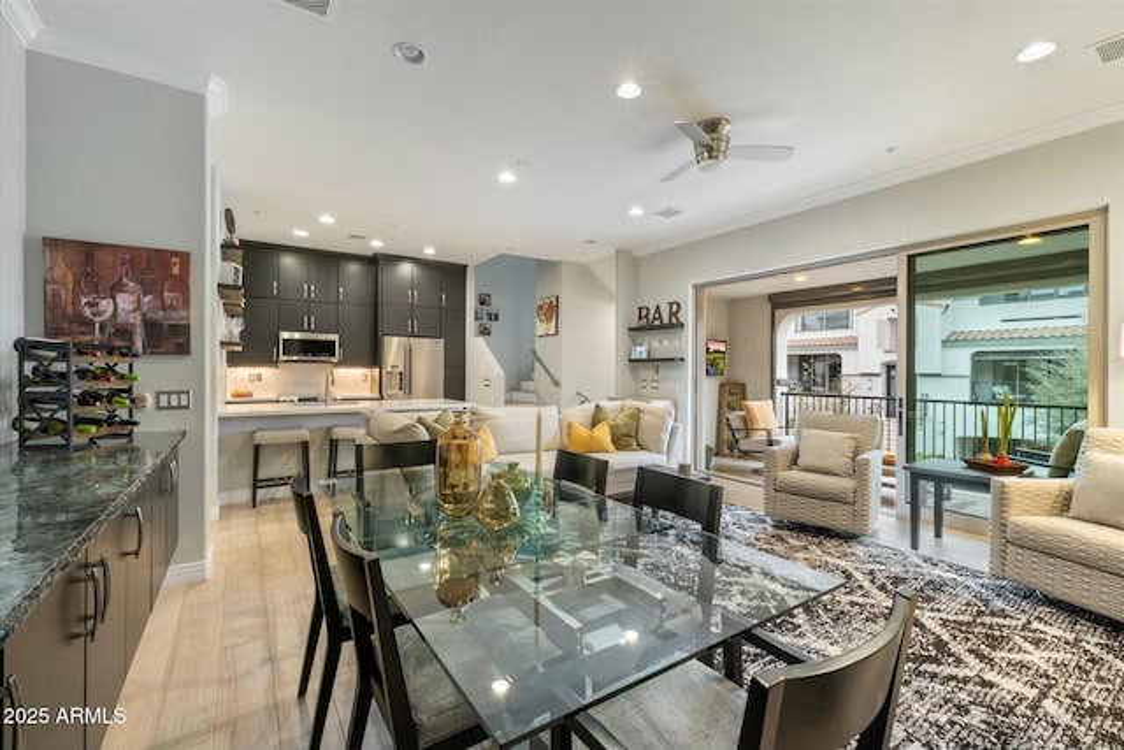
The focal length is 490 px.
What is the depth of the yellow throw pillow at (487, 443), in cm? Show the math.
Endpoints: (482, 422), (490, 462)
Physical size ≈ 34.2 cm
Size in pixels = √((490 - 482)² + (462 - 422)²) = 41 px
Distance from the camera = focal length · physical size / size in pixels = 490 · 34.2 / 41 = 408.7 cm
